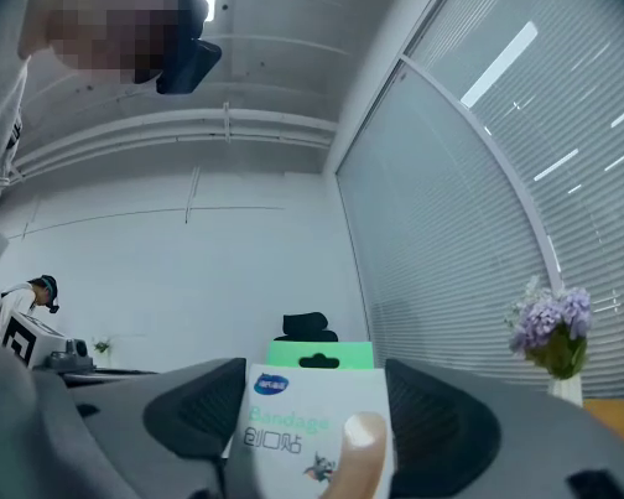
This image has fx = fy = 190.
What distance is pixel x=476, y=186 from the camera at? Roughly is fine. From the lens, pixel x=476, y=186 is about 53 centimeters away.
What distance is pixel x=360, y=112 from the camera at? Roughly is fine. From the lens, pixel x=360, y=112 is about 115 centimeters away.
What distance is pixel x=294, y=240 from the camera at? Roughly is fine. From the lens, pixel x=294, y=240 is about 150 centimeters away.
